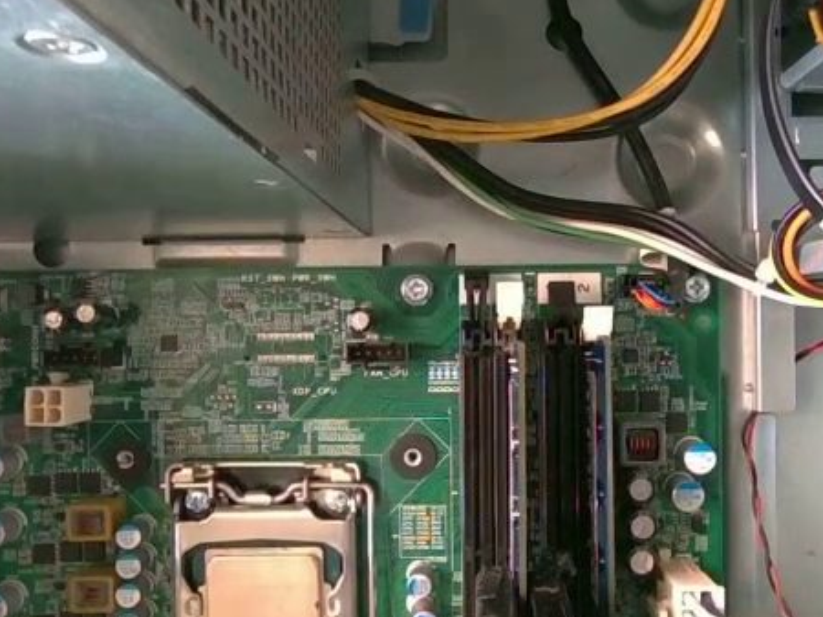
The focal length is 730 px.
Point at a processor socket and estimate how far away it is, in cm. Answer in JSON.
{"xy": [267, 599], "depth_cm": 18.1}
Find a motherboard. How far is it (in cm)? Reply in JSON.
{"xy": [181, 482], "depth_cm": 18.4}
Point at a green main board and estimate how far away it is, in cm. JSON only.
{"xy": [194, 394], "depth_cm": 18.8}
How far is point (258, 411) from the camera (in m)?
0.188
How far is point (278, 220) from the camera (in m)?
0.166
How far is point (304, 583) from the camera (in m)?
0.182
